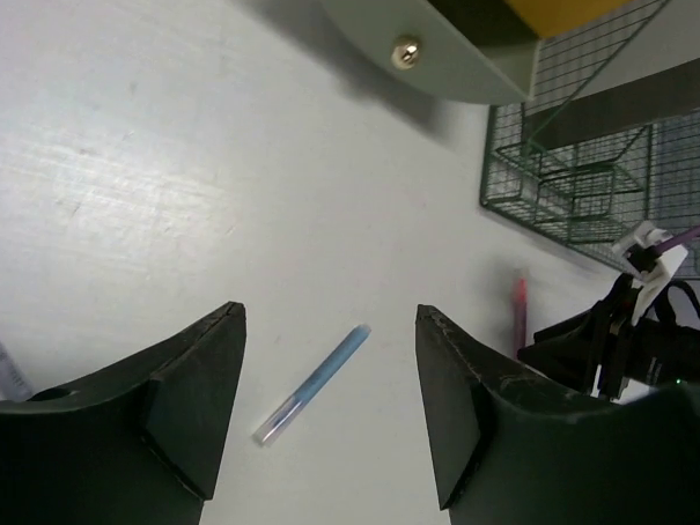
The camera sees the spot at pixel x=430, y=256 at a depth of 0.426 m.
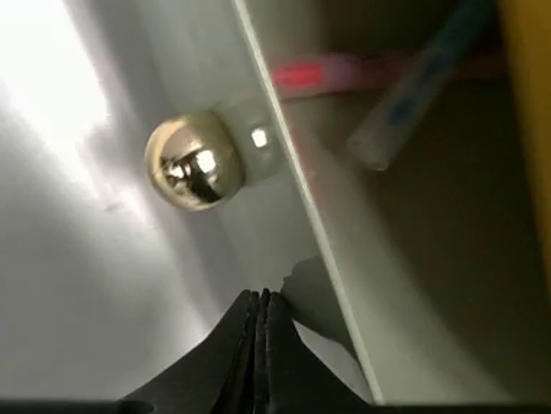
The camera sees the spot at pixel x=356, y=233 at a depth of 0.174 m.
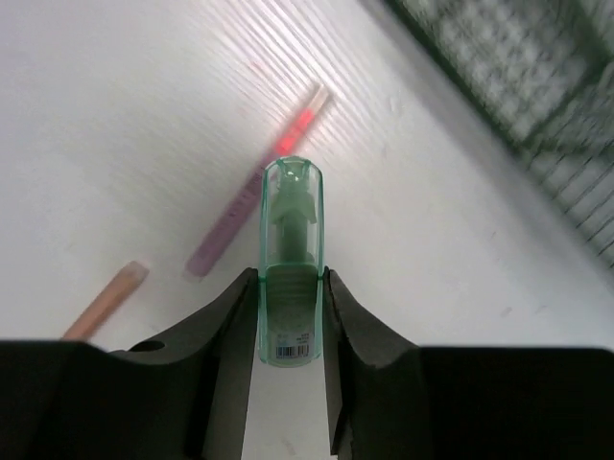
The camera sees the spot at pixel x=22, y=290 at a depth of 0.200 m.
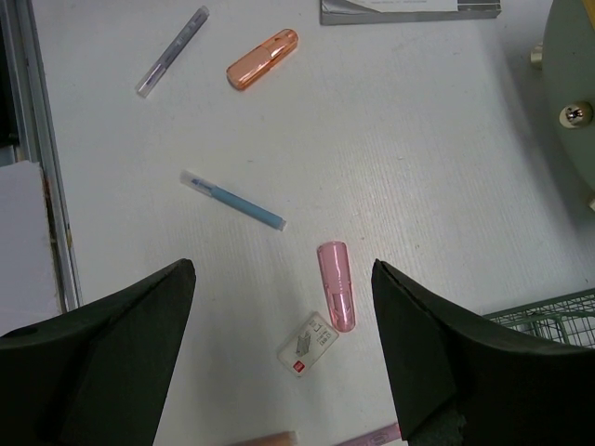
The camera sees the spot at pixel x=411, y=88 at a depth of 0.374 m.
